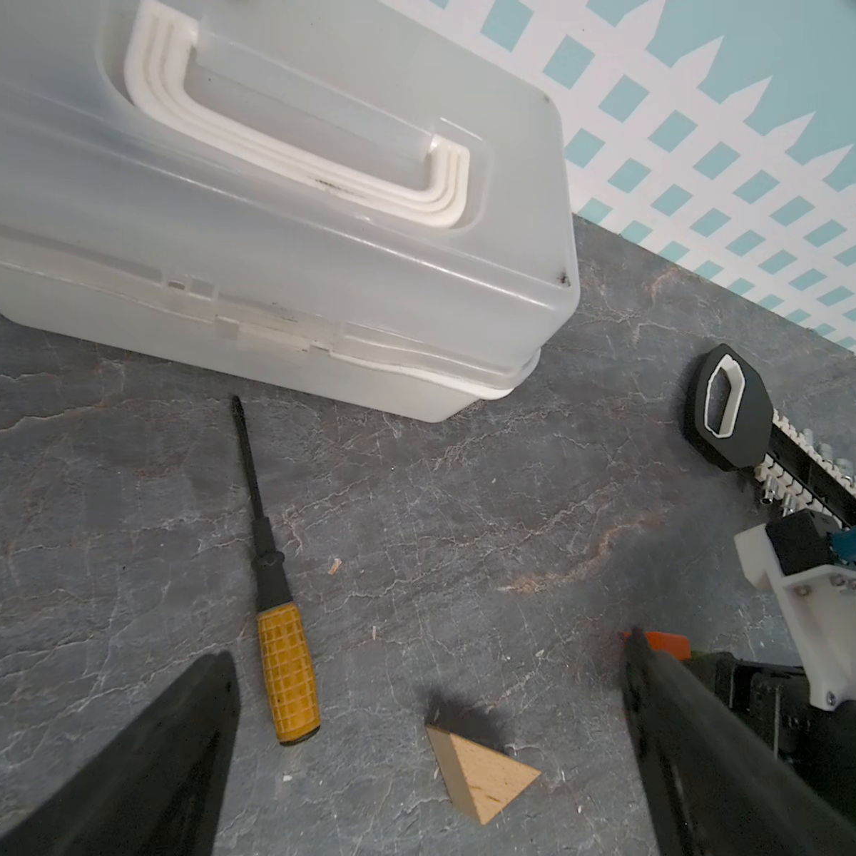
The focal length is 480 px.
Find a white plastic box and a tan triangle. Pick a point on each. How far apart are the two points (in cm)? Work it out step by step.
White plastic box: at (250, 188), depth ~ 16.3 cm
Tan triangle: at (483, 777), depth ~ 23.2 cm
Difference in the image plane ~ 25.2 cm
Depth difference = 23.2 - 16.3 = 6.9 cm
Straight-line distance = sqrt(difference in the image plane**2 + depth difference**2) = sqrt(25.2**2 + 6.9**2) = 26.1 cm
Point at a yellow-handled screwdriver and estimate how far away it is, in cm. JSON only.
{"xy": [287, 667], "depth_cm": 21.8}
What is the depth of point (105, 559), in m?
0.22
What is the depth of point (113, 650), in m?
0.21
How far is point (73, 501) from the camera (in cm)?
21.9
